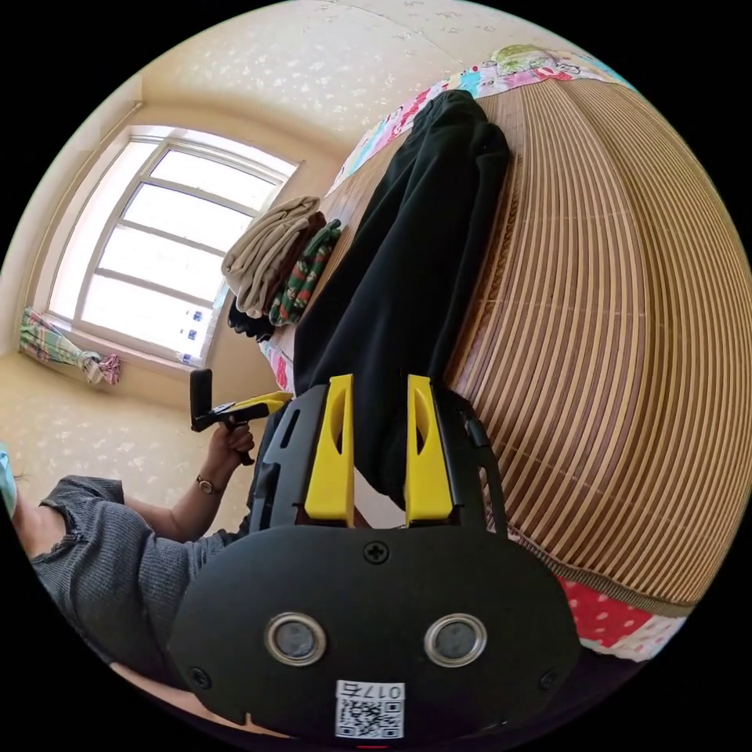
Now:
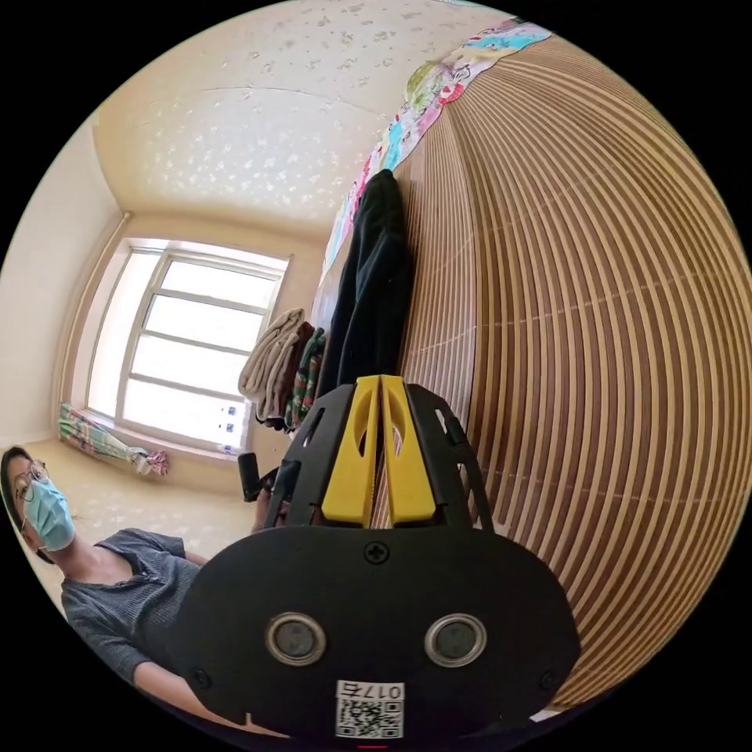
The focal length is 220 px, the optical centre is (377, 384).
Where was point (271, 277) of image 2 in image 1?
[272, 180]
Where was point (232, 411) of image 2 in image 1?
[197, 316]
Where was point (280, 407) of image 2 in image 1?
[266, 300]
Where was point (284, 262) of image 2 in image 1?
[292, 167]
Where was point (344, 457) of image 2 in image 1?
moved
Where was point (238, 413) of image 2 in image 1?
[204, 319]
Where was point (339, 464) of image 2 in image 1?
moved
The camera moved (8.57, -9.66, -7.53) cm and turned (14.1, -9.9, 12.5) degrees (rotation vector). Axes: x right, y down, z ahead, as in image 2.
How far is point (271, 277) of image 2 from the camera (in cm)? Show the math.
Match in image 1: (272, 180)
Lens distortion: too large to triangulate
Depth by eye ~ 167.4 cm
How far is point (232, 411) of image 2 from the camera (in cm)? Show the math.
Match in image 1: (197, 316)
Lens distortion: too large to triangulate
Depth by eye ~ 146.3 cm
